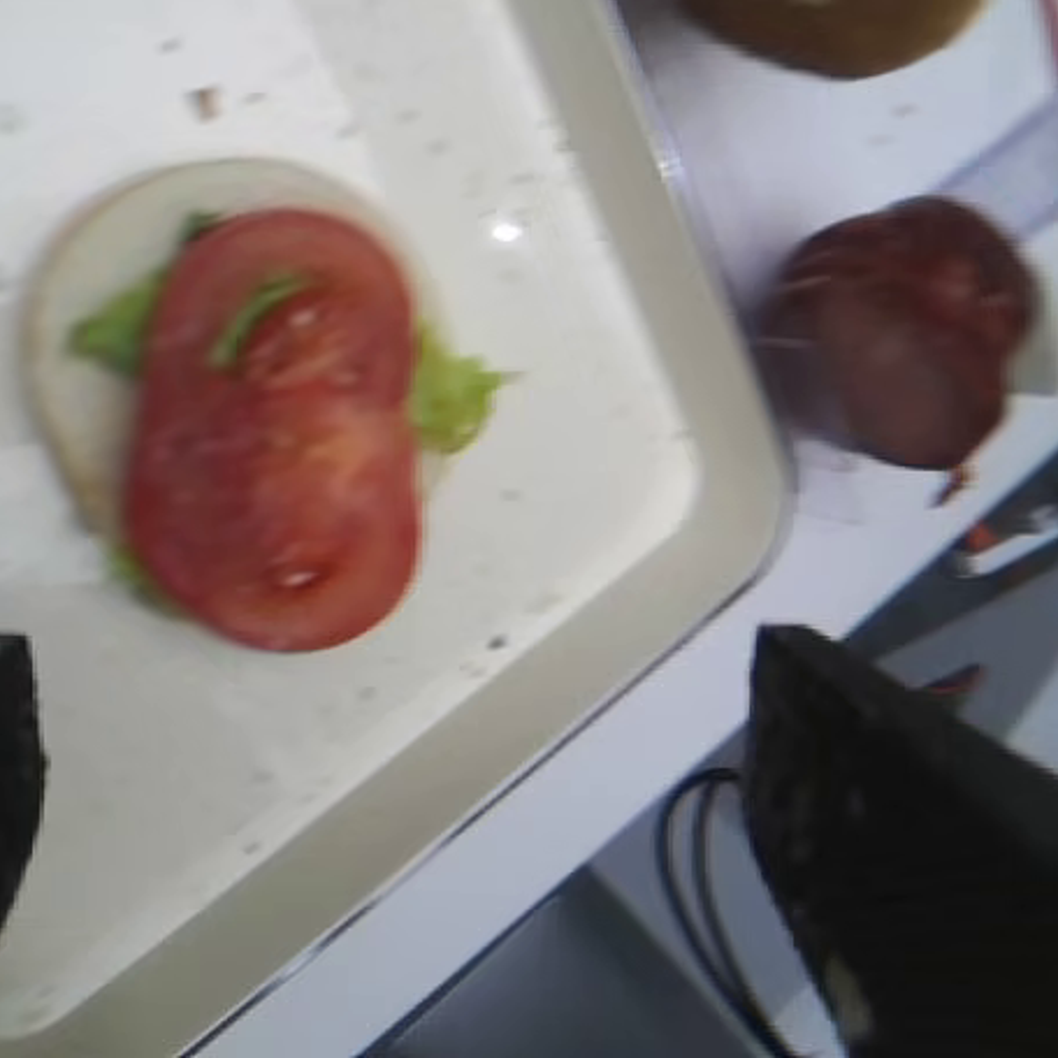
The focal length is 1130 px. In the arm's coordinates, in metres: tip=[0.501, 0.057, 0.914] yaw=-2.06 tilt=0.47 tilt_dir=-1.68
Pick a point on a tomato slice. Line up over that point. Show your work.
Tomato slice: pixel (270, 506)
Going straight down, the gripper lands at: (149, 492)
Gap right in the picture ≈ 0.023 m
Gap up in the picture ≈ -0.005 m
Picture right, in the arm's axes = (cos(yaw), sin(yaw)) = (cos(-2.06), sin(-2.06)) = (-0.470, -0.883)
Picture up, in the arm's axes = (-sin(yaw), cos(yaw)) = (0.883, -0.470)
Move = gap right × picture right + gap up × picture up = 0.023 × (-0.470, -0.883) + (-0.005) × (0.883, -0.470) = (-0.015, -0.018) m
Target = tip + move = (0.501, 0.057) + (-0.015, -0.018) = (0.486, 0.039) m
Length of the move = √((-0.015)² + (-0.018)²) = 0.023 m
Lined up to begin with (within 0.02 m)? 0.023 ≥ 0.02, so no
